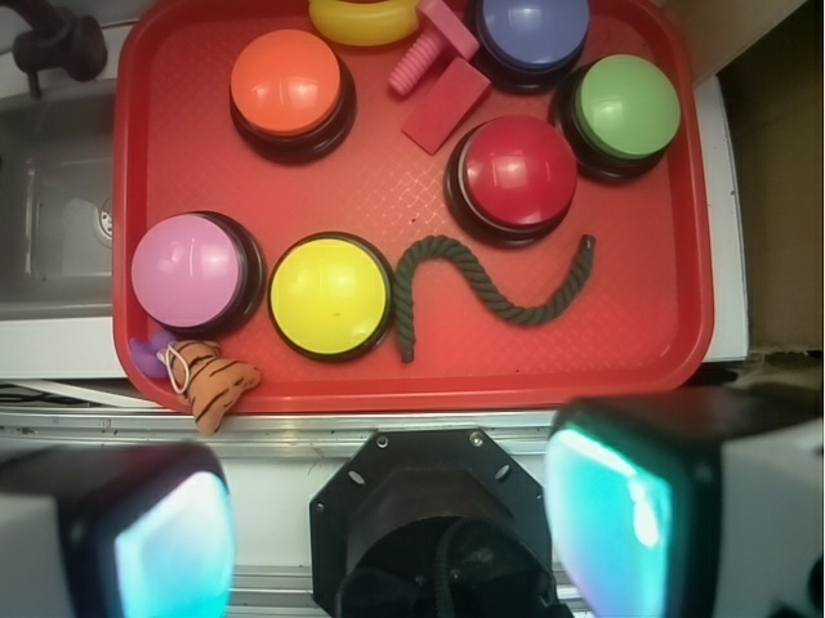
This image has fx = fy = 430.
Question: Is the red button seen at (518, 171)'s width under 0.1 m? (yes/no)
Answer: Yes.

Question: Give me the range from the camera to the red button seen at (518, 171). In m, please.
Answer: Its depth is about 0.261 m.

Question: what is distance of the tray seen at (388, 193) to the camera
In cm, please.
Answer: Depth: 29.6 cm.

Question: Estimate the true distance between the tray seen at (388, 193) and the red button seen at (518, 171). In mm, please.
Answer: ~88 mm

